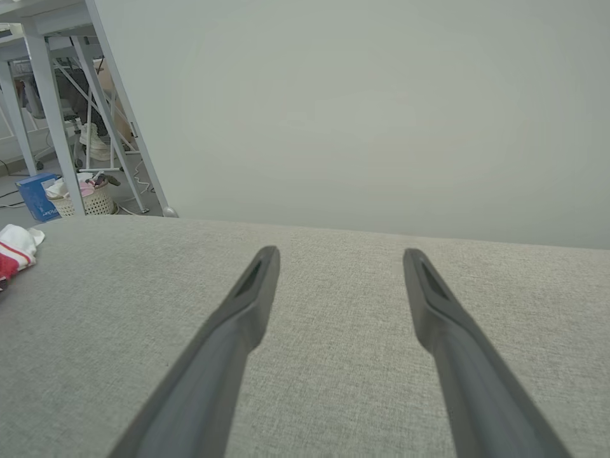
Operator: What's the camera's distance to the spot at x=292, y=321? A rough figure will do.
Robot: 24 centimeters.
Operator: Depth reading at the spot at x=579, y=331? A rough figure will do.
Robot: 20 centimeters.
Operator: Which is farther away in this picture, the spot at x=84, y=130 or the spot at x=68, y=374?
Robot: The spot at x=84, y=130.
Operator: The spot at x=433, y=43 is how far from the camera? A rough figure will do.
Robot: 41 centimeters.
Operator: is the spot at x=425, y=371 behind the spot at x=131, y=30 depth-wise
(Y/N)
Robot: N.
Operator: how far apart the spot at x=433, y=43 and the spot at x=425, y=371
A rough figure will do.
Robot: 42 centimeters.
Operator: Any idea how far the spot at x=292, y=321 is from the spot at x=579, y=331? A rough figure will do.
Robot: 20 centimeters.
